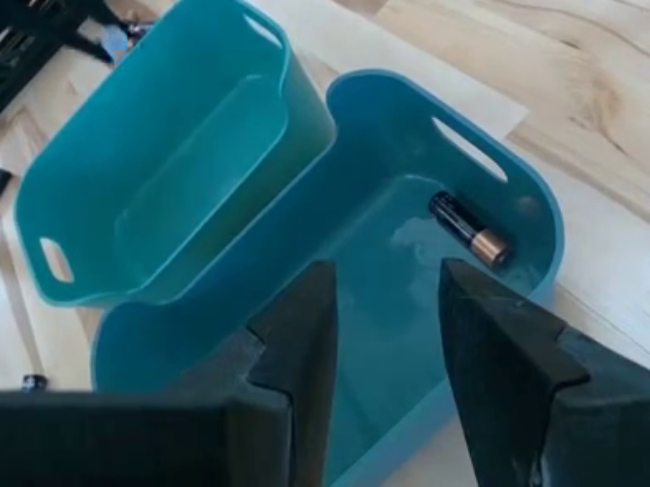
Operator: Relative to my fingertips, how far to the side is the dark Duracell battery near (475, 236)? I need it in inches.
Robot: right 2.4 inches
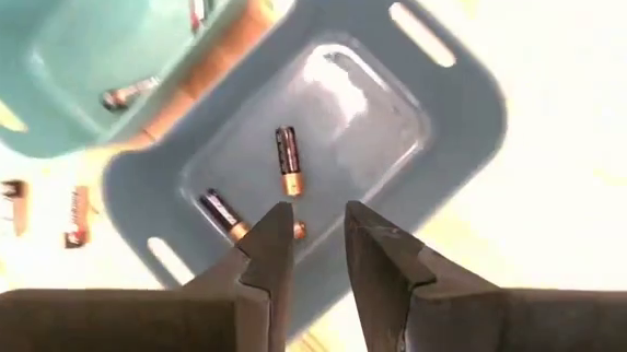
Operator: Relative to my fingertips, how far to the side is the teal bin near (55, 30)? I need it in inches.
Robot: left 7.6 inches
